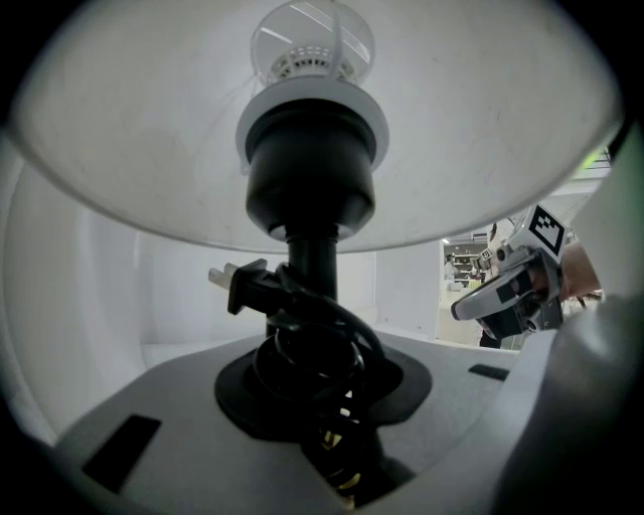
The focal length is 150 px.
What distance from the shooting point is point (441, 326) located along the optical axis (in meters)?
0.77

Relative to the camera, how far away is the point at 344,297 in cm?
47.0

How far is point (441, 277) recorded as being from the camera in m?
0.41

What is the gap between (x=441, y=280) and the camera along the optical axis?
410mm

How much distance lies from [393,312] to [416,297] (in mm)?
102

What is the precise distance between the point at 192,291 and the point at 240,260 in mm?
111

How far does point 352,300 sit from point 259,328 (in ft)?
1.01

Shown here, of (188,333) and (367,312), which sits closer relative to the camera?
(188,333)

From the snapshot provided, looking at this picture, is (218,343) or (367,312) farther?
(367,312)

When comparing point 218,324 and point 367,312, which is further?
point 367,312

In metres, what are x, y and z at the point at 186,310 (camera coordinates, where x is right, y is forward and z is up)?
(-0.249, 0.216, -0.099)

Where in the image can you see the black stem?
(310, 255)

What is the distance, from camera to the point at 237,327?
0.895 ft

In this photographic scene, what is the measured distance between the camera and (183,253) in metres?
0.22

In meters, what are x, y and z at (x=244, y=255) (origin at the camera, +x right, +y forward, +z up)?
(-0.161, 0.291, 0.001)

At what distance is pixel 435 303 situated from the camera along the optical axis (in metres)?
0.41

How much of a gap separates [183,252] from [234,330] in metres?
0.18

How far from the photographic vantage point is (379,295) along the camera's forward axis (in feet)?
1.85
